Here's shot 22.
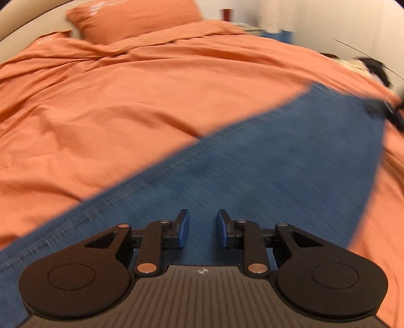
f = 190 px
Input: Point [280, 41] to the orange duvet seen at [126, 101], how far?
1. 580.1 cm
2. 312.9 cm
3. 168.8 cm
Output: 3.
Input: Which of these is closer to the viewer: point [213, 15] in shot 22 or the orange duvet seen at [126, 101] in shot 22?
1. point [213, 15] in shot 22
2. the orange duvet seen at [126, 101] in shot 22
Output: 2.
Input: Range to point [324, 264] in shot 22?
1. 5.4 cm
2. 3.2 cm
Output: 1.
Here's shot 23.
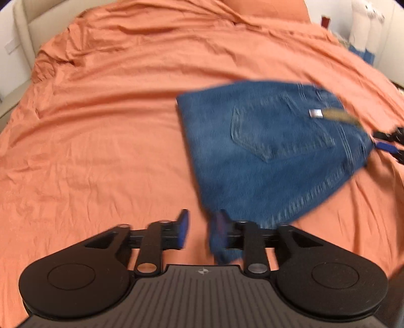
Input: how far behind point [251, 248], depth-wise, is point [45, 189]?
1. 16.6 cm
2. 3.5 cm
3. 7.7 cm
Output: 1.
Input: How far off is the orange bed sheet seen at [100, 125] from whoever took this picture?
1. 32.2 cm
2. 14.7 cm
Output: 1.
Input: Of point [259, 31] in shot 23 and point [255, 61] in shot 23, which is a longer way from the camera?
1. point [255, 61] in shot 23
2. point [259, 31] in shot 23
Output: 2.
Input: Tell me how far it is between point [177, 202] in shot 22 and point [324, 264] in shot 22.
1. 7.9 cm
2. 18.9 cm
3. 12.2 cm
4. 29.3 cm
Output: 3.
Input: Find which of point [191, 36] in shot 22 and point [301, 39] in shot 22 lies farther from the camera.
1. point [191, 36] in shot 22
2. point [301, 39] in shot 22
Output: 2.
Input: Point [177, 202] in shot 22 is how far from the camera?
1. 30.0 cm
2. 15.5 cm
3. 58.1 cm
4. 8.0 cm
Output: 2.
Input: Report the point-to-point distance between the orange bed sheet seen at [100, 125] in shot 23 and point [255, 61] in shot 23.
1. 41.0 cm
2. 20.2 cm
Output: 1.
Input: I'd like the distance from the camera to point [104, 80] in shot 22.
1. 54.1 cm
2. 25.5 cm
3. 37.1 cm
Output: 3.
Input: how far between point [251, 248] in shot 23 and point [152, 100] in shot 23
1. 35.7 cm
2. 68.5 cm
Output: 1.
